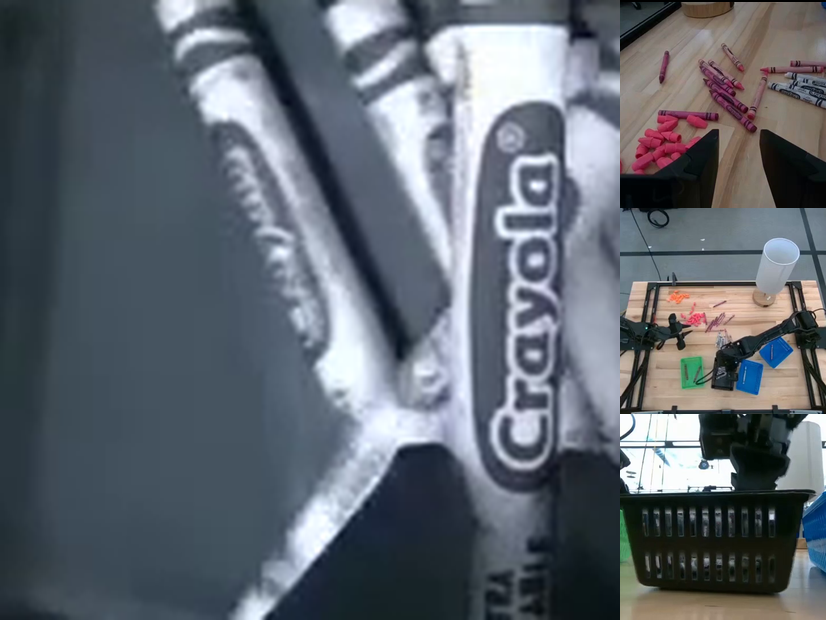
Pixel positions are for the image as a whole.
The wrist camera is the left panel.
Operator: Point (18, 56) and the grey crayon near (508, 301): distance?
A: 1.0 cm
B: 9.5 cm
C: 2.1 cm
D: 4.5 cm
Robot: B
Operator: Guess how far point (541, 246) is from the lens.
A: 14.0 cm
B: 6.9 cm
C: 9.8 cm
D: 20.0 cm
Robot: C
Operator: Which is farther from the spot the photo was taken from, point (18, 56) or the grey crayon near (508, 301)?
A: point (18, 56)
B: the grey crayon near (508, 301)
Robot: A
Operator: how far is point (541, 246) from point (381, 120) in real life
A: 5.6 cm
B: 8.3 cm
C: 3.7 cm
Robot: A
